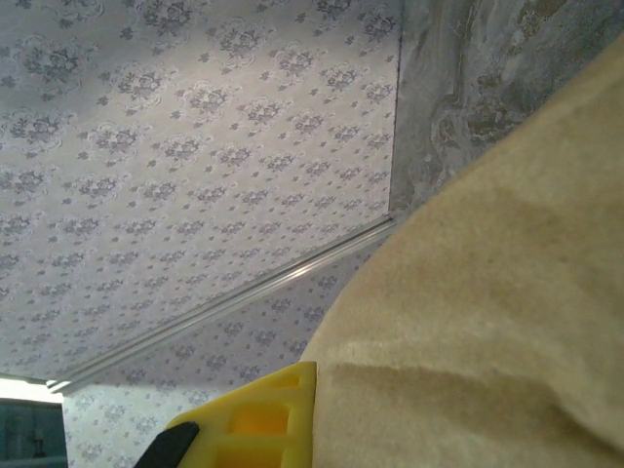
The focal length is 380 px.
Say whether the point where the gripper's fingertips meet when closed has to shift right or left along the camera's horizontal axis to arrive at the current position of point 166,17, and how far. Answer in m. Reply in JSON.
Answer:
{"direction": "left", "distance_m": 0.159}

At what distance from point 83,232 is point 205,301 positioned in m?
0.40

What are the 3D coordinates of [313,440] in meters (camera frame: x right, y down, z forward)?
(0.000, 0.033, 0.061)

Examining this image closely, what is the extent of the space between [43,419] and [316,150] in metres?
3.56

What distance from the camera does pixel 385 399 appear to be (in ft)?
0.23

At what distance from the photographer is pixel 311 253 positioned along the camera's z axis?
97.2 centimetres

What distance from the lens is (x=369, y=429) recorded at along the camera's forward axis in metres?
0.06

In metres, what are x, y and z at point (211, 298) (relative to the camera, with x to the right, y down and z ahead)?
(-0.254, 0.160, 0.945)

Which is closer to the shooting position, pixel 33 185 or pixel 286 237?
pixel 33 185

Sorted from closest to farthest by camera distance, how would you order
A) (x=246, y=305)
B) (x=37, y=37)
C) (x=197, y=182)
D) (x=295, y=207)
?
(x=37, y=37) < (x=197, y=182) < (x=295, y=207) < (x=246, y=305)

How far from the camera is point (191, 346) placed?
93.4 centimetres

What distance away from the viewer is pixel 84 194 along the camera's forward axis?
53.9 centimetres

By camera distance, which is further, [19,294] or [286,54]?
[19,294]

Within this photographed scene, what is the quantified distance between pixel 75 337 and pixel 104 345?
0.300ft

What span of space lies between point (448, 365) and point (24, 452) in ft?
12.36

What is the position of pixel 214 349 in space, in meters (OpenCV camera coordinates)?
(-0.239, 0.280, 0.923)

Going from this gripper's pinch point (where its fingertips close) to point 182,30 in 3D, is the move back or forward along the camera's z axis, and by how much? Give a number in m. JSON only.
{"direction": "forward", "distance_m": 0.329}

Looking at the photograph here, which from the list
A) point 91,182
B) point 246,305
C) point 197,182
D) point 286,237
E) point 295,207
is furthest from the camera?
point 246,305

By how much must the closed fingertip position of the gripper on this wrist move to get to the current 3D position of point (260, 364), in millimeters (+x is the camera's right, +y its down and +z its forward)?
(-124, 269, 798)

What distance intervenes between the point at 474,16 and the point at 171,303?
79.5 centimetres

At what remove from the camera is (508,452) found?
5.6 centimetres

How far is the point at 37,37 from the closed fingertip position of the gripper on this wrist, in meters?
0.45

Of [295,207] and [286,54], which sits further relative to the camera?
[295,207]

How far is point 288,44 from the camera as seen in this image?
0.49 meters

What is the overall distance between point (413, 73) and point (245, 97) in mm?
252

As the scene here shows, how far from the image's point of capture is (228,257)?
2.727 ft

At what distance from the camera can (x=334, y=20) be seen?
1.615 ft
